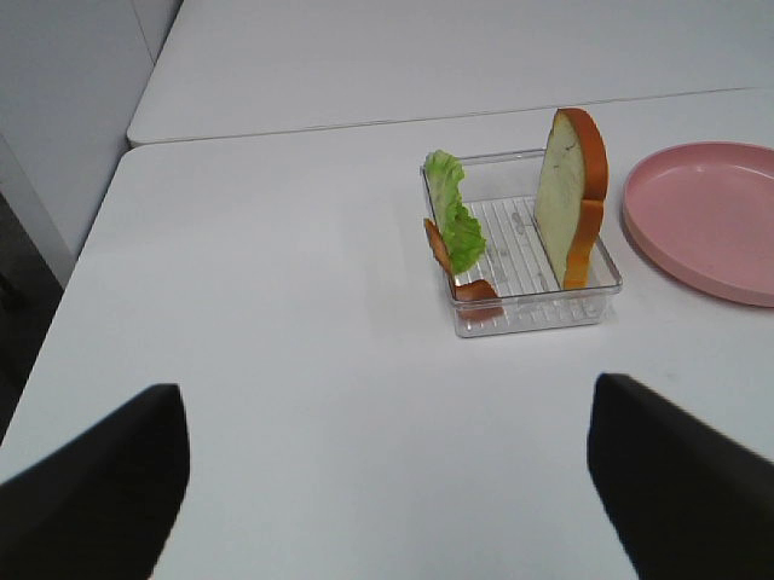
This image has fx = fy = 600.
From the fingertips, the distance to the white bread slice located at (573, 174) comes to 15.2 inches.
